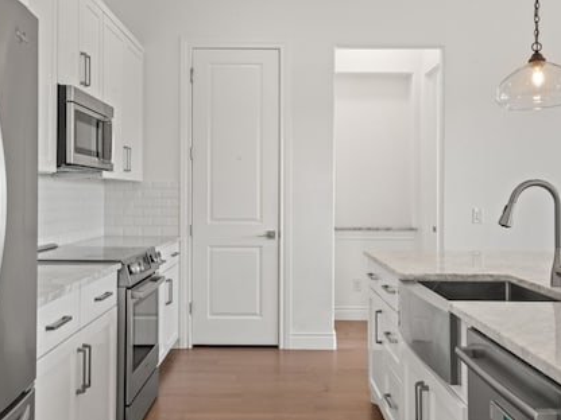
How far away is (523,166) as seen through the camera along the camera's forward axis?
4.62 meters

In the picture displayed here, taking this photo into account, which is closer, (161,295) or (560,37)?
(161,295)

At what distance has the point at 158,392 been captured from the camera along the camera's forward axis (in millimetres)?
3441

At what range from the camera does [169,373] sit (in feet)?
12.7

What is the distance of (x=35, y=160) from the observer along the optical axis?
161 cm

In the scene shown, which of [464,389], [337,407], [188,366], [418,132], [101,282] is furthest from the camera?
[418,132]

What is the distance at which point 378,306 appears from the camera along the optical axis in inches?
120

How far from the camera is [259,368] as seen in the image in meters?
4.02

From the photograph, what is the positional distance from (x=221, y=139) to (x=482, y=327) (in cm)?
341

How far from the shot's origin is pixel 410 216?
19.3 ft

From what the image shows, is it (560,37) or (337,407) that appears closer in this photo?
(337,407)

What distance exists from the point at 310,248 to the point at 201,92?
5.15ft

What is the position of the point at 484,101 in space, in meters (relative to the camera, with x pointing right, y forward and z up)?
(1.68, 4.62, 0.89)

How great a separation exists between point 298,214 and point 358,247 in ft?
4.58

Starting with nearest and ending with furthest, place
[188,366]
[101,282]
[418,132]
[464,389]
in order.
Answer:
[464,389] → [101,282] → [188,366] → [418,132]

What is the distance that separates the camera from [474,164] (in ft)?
15.2

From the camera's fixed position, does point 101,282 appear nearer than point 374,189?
Yes

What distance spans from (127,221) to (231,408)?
76.3 inches

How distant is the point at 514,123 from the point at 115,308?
3.56 meters

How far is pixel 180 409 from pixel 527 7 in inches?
160

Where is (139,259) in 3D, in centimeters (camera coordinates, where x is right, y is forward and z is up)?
(-75, 296, -26)

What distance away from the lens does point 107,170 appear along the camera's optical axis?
341 centimetres

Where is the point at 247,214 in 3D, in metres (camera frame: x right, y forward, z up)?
(-0.27, 4.60, -0.04)
